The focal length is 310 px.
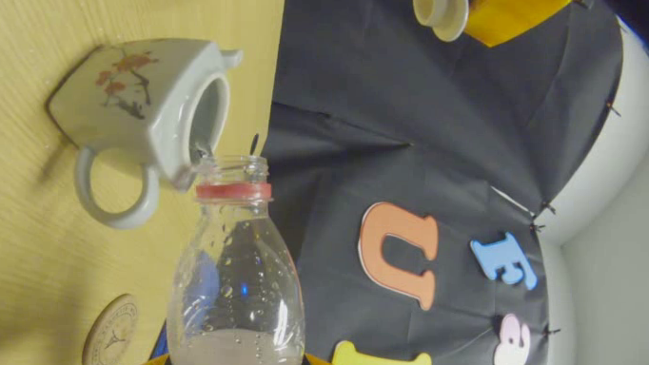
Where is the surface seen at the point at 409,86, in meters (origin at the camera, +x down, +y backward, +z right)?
(-0.353, -0.940, 0.284)

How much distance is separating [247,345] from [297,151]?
2.397ft

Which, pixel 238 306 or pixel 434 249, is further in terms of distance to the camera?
pixel 434 249

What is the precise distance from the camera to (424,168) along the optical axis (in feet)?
2.86

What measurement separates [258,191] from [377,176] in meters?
0.73

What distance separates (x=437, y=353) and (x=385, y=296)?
238mm

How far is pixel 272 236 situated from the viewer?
4.57 inches

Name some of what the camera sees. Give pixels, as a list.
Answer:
- teapot (146,119)
- coaster (109,336)

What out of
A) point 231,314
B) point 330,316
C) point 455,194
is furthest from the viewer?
point 455,194

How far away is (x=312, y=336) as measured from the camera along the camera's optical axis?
0.63 meters

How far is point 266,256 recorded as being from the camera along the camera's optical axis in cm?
10.9

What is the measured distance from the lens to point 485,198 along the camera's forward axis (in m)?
0.89

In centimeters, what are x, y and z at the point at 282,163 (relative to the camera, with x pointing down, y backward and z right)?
(-5.8, -79.3, -10.4)

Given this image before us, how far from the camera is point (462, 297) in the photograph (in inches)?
29.71

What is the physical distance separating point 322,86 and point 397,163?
325 millimetres

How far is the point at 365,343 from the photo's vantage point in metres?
0.65

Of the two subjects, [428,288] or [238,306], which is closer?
[238,306]

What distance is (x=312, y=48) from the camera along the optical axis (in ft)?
3.01
